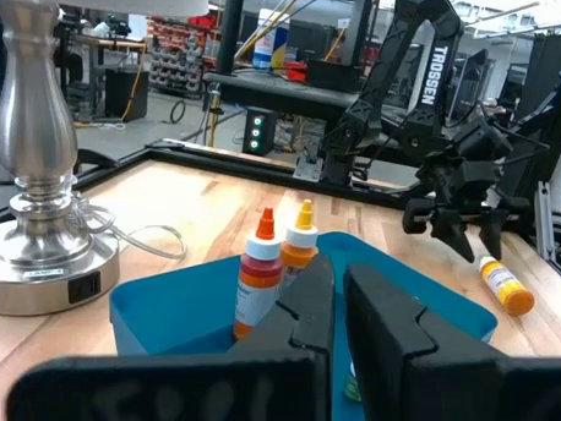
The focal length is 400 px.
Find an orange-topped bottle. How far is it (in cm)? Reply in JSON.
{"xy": [261, 262], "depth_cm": 32.3}
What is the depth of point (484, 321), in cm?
33.9
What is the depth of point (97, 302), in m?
0.408
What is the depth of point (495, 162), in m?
0.600
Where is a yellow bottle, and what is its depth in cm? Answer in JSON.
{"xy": [517, 299], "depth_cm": 52.2}
